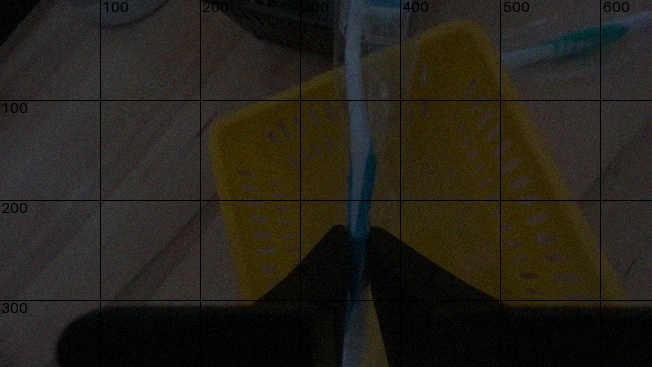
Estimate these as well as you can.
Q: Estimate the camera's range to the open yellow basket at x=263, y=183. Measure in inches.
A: about 6.2 inches
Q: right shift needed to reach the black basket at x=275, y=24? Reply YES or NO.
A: NO
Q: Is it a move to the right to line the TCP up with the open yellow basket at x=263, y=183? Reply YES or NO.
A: NO
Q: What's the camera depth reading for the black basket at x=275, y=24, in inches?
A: about 6.9 inches
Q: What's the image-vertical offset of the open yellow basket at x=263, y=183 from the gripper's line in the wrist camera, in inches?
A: up 0.1 inches
